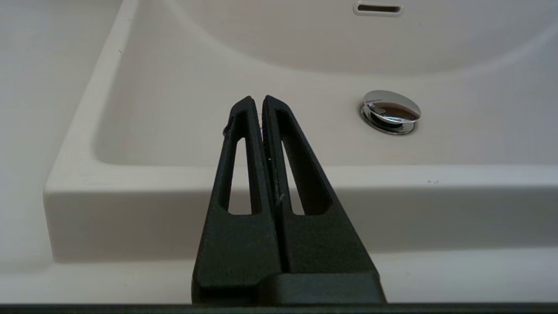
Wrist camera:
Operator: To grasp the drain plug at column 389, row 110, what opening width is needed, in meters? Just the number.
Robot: 0.061
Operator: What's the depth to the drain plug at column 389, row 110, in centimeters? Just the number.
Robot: 40.0
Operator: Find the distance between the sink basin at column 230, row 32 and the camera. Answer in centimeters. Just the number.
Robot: 43.6
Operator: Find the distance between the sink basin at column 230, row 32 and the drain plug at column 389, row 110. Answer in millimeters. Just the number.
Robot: 210
